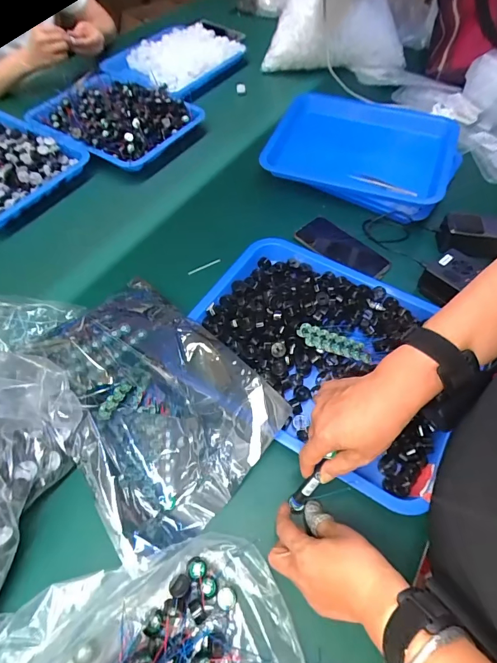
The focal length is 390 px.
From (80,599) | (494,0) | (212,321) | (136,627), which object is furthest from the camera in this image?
(494,0)

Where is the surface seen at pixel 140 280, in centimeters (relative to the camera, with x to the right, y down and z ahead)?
(-17.2, -8.2, 61.8)

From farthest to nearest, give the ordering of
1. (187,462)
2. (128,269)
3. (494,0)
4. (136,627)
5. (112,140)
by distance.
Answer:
1. (494,0)
2. (112,140)
3. (128,269)
4. (187,462)
5. (136,627)

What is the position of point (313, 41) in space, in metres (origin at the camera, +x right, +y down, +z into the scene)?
(0.145, -0.652, 0.871)

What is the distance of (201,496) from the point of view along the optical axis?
460 millimetres

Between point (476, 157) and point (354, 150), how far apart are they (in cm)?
30.3

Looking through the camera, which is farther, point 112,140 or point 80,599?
point 112,140

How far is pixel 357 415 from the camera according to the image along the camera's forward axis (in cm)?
36.5

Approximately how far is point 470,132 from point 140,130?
2.356 ft

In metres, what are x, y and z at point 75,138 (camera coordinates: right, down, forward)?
(-0.338, -0.376, 0.757)

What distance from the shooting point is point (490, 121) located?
86.1cm

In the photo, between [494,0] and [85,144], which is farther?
[494,0]

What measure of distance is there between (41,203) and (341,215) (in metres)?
0.546

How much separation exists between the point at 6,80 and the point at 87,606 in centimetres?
102.8

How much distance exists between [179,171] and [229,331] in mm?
442

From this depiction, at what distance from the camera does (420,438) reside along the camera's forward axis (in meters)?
0.480

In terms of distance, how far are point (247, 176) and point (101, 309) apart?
0.401 m

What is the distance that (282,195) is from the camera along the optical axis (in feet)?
2.583

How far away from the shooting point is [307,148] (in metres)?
0.705

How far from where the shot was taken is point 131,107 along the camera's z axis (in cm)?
77.2

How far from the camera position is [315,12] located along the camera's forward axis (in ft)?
2.739

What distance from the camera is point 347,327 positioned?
583 millimetres
